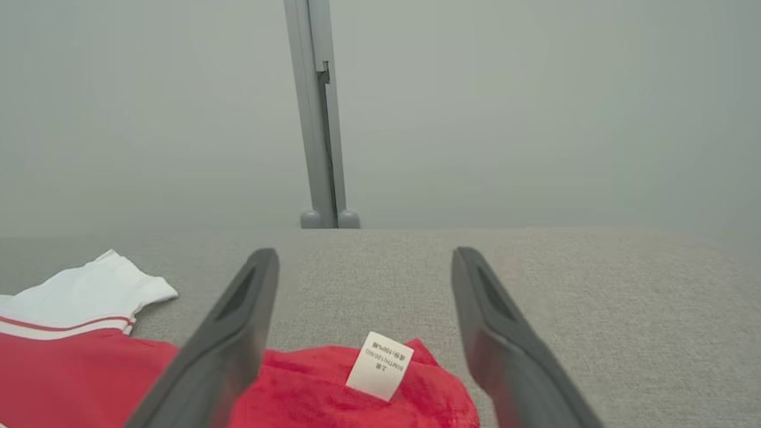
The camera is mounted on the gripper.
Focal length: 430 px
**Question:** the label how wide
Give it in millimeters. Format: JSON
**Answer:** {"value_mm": 26}

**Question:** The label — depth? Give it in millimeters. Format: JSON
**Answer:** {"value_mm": 223}

